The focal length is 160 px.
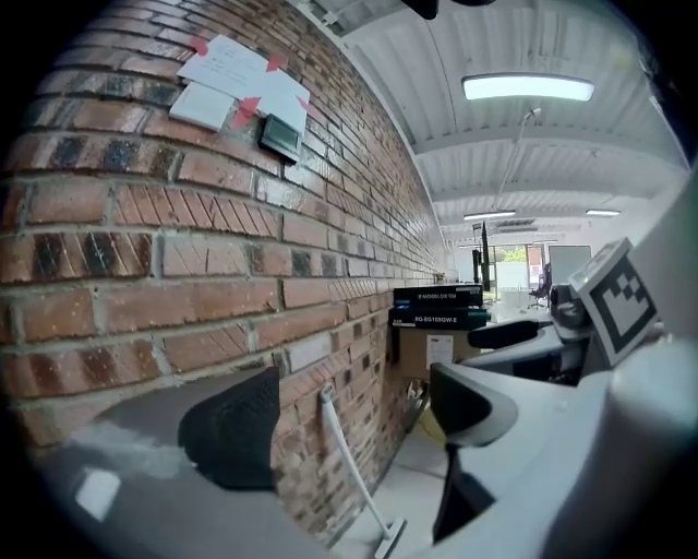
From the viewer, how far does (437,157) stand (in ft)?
6.145

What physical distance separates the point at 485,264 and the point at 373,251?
1471 mm

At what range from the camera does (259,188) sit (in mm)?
225

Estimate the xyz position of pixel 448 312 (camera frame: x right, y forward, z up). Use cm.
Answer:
(33.0, 53.6, -9.6)

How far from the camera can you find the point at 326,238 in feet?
1.191

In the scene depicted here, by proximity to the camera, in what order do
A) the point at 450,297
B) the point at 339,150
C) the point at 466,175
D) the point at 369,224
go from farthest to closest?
the point at 466,175
the point at 450,297
the point at 369,224
the point at 339,150

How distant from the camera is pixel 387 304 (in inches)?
25.71

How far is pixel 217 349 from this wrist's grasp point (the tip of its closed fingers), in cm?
20.2

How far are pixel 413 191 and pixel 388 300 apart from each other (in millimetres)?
1162

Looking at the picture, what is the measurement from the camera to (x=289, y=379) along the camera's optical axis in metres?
0.265

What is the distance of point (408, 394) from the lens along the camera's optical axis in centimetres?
93.5

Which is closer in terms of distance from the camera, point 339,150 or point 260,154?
point 260,154

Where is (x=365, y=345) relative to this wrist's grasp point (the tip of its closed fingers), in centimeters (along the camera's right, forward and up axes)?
(2.5, 38.8, -13.4)

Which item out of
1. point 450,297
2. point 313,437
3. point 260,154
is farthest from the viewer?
point 450,297

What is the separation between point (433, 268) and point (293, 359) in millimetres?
2112

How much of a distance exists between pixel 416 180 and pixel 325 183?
1571mm

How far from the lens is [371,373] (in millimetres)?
525

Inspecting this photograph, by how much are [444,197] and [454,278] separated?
1659 mm

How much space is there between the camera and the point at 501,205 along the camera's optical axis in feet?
9.602

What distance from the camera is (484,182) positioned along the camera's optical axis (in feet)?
7.489

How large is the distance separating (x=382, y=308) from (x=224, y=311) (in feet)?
1.657

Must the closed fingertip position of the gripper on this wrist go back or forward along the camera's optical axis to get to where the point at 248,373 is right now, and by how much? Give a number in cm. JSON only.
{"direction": "back", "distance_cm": 4.2}

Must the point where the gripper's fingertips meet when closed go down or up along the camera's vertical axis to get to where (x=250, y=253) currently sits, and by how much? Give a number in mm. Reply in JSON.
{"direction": "up", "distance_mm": 100}

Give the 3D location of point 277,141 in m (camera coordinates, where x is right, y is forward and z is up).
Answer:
(-0.142, 0.230, 0.265)

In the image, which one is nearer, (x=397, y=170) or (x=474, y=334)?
(x=474, y=334)

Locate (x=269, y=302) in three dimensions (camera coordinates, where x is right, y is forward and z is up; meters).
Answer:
(-0.136, 0.246, -0.028)

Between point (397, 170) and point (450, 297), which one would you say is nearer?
point (450, 297)
